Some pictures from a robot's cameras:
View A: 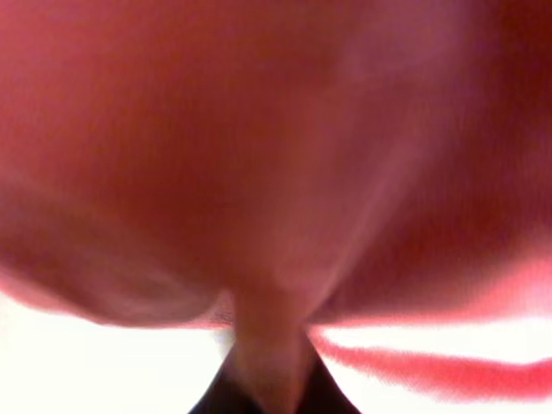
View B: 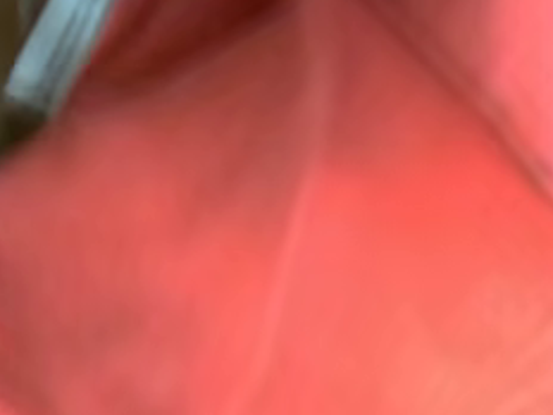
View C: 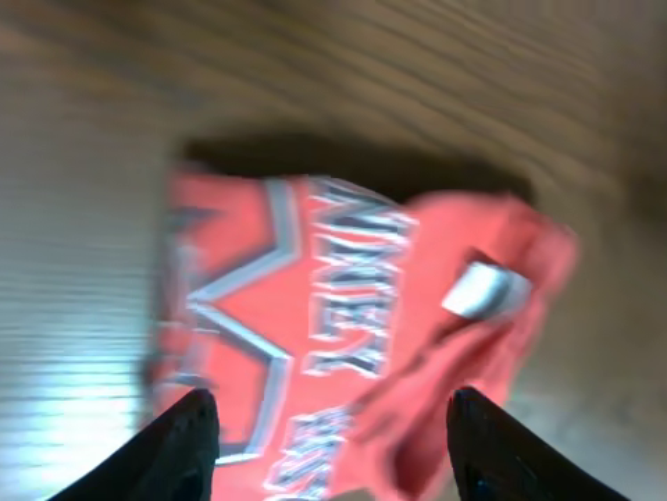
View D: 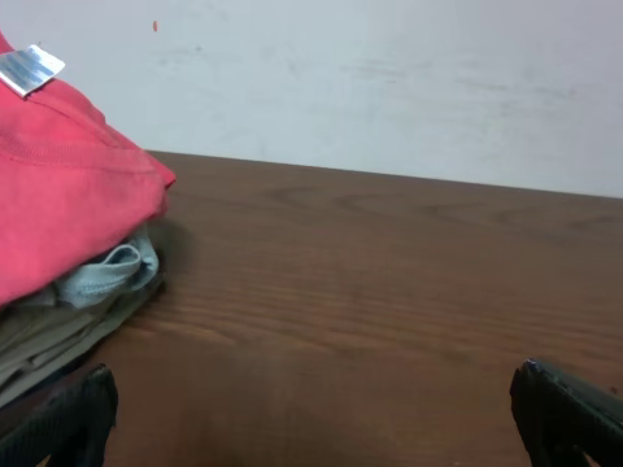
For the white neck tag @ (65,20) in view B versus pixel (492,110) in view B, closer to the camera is the white neck tag @ (65,20) in view B.
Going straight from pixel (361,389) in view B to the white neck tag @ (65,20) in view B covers one hundred fourteen millimetres.
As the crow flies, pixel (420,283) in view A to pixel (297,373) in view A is thirty-six millimetres.
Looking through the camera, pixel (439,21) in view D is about five hundred nine millimetres away.
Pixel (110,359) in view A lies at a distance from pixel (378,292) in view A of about seventy-three millimetres.
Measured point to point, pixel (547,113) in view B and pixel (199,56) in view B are ninety-five millimetres apart.
